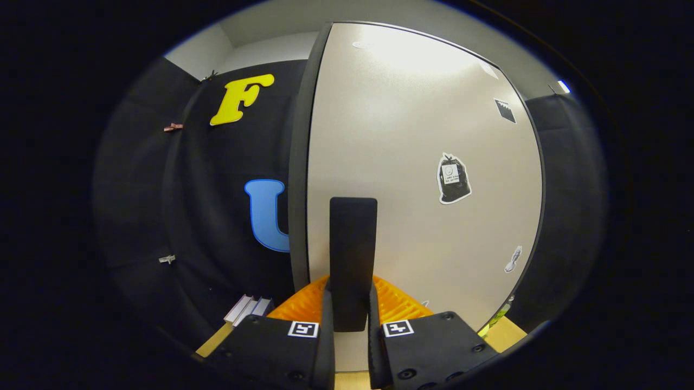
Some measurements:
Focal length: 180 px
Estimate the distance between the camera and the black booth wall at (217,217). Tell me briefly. 57.1 cm.
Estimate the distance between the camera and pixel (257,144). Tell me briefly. 58.5 cm.
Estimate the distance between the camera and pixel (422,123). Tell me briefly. 14.7 cm.
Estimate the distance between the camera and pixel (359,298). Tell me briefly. 11.2 cm.
